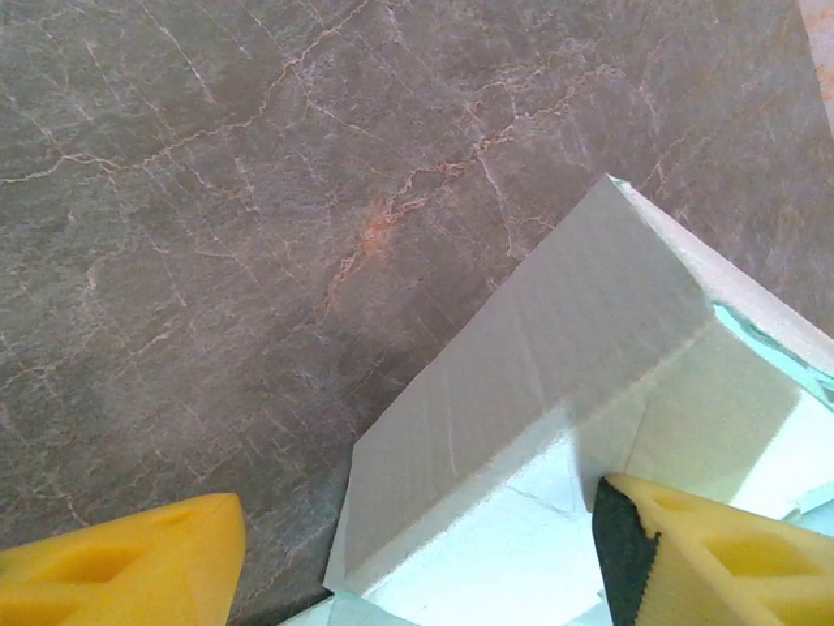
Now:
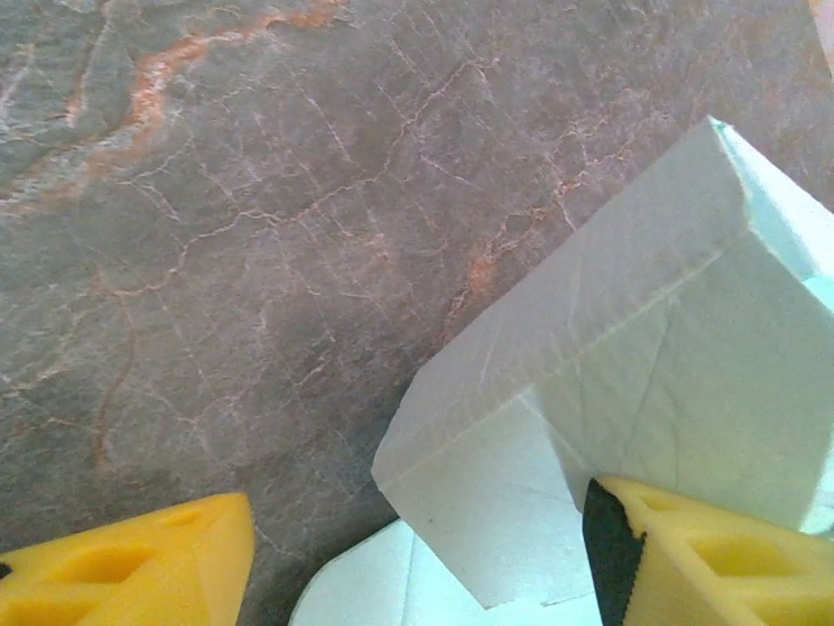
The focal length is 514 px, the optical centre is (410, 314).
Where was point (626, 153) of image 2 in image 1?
[564, 108]
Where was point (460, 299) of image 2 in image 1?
[350, 261]
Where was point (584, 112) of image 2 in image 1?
[516, 61]
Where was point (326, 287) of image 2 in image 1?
[177, 244]
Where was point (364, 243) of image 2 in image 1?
[229, 196]
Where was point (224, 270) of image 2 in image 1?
[40, 222]
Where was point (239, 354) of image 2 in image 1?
[57, 318]
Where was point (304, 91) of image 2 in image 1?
[155, 19]
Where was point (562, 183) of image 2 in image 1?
[484, 137]
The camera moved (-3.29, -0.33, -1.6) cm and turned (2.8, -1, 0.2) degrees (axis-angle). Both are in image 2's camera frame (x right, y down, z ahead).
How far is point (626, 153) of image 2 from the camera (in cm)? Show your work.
In image 1: (564, 108)
Lens distortion: small
Corrected for the turn = (564, 108) rotated by (-2.8, 1, -0.2) degrees = (570, 135)
Shift in x = 570 − 626 = -56 px
Pixels from centre = 570 − 410 = 160 px
Depth = (focal length × move right − pixels from centre × move ahead) ÷ shift = (514 × (-3.29) − 160 × (-1.6)) ÷ (-56) = (-1691.06 − (-256)) ÷ (-56) = -1435.06 ÷ (-56) = 25.6 cm
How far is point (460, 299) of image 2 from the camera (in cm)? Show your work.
In image 1: (350, 261)
Lens distortion: small
Corrected for the turn = (350, 261) rotated by (-2.8, 1, -0.2) degrees = (359, 287)
Shift in x = 359 − 460 = -101 px
Pixels from centre = 359 − 410 = -51 px
Depth = (focal length × move right − pixels from centre × move ahead) ÷ shift = (514 × (-3.29) − (-51) × (-1.6)) ÷ (-101) = (-1691.06 − 81.6) ÷ (-101) = -1772.66 ÷ (-101) = 17.6 cm
